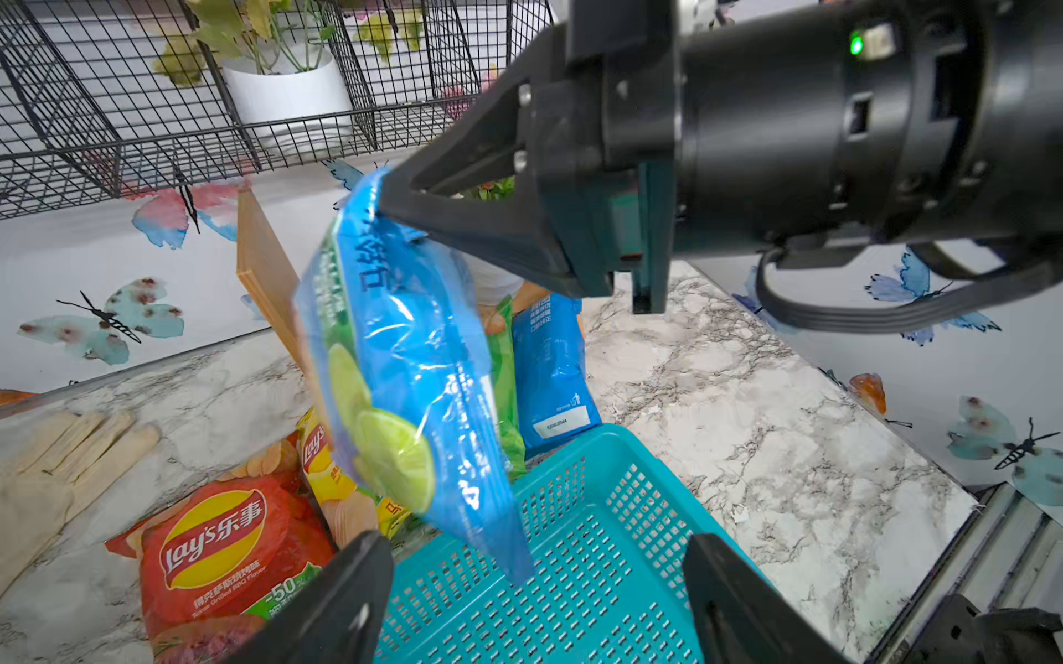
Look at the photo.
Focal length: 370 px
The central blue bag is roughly 6.8 cm across.
